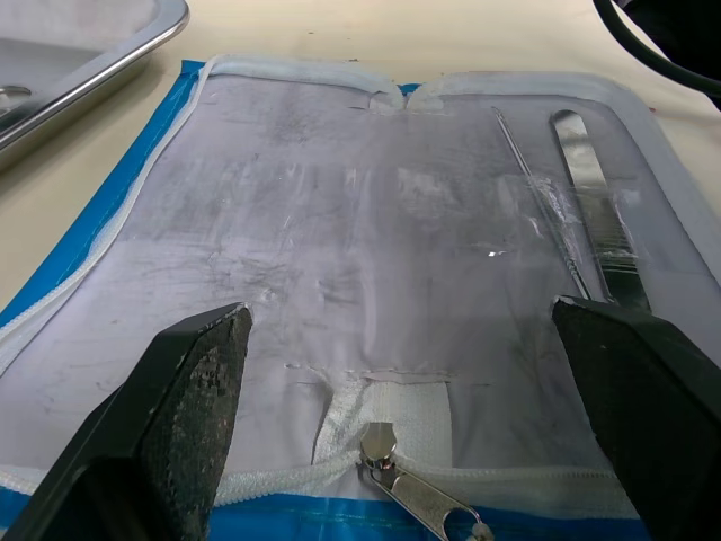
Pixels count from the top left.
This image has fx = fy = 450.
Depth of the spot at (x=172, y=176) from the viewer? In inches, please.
6.0 in
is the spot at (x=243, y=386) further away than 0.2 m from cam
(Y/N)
N
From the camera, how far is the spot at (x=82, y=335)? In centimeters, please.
10.9 cm
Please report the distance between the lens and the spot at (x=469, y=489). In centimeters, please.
8.4 cm
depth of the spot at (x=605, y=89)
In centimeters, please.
19.1 cm
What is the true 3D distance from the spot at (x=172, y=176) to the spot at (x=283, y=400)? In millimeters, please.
93 mm
